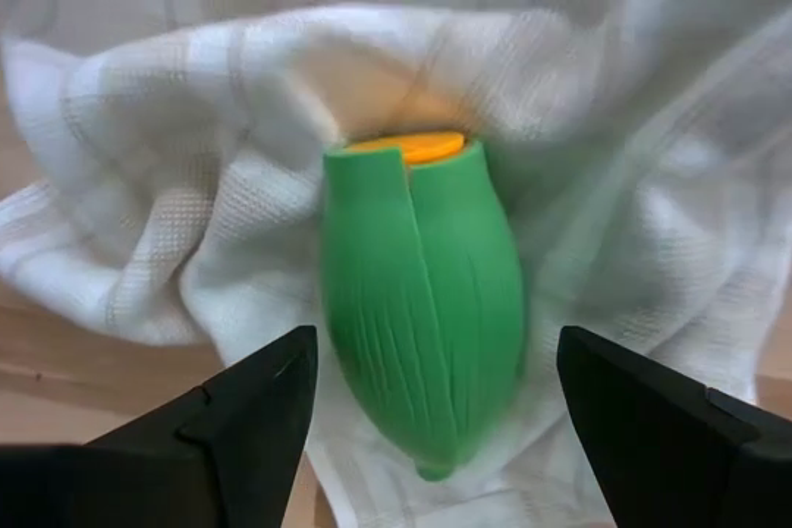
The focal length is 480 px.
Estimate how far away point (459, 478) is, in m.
0.15
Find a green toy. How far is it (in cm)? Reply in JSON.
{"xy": [423, 273], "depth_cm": 9.7}
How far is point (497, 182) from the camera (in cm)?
11.0
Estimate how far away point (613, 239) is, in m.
0.10
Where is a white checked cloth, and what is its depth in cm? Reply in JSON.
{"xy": [668, 115], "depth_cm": 8.5}
